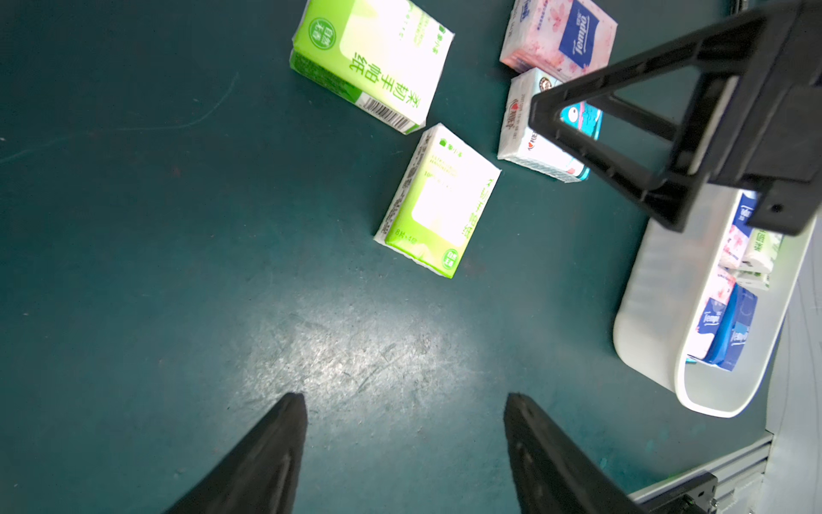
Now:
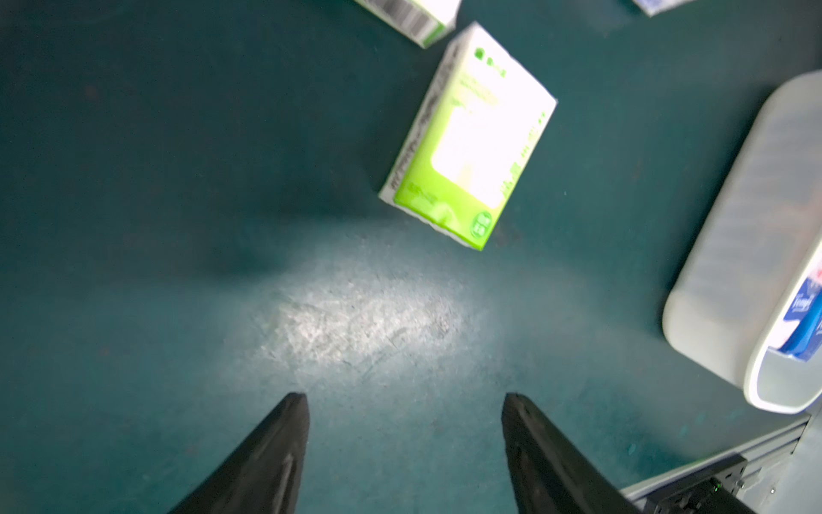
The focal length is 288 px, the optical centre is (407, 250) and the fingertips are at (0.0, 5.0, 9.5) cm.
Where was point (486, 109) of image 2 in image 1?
[449, 178]
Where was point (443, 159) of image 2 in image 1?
[420, 212]
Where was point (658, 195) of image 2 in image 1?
[594, 235]
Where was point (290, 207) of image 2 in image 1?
[307, 248]
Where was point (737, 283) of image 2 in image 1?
[662, 303]
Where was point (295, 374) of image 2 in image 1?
[305, 383]
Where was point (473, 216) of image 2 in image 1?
[443, 252]
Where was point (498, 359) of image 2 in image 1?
[474, 372]
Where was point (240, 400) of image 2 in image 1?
[258, 406]
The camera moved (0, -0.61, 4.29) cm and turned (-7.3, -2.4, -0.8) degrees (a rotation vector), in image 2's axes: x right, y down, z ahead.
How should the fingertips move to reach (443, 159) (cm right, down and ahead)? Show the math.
Match in image 1: (420, 212)
Lens distortion: small, but non-square pixels can throw off triangulation
Depth by eye ≈ 11.7 cm
Right of the camera ≈ 1.4 cm
Down from the camera ≈ -3.5 cm
From the fingertips = (right, down, depth) - fingertips = (1.4, -3.5, 11.7) - (0.0, 5.0, 9.5) = (1.4, -8.5, 2.2) cm
Between the fingers? no
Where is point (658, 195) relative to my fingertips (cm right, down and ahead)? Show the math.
Match in image 1: (594, 235)
Lens distortion: small
With the camera's turn undone = (594, 235) rotated by (7.3, 2.4, 0.8) degrees = (615, 200)
Shift in x = 615 - 658 = -43 px
Pixels from centre = 615 - 407 = 208 px
Depth = (focal length × move right - pixels from centre × move ahead) / shift = (288 × 0 - 208 × 4.29) / (-43) = (0 - 892.32) / (-43) = -892.32 / (-43) = 20.8 cm
Right of the camera ≈ 18.2 cm
Down from the camera ≈ -3.7 cm
From the fingertips = (right, down, depth) - fingertips = (18.2, -3.7, 20.8) - (0.0, 5.0, 9.5) = (18.2, -8.7, 11.3) cm
Between the fingers? no
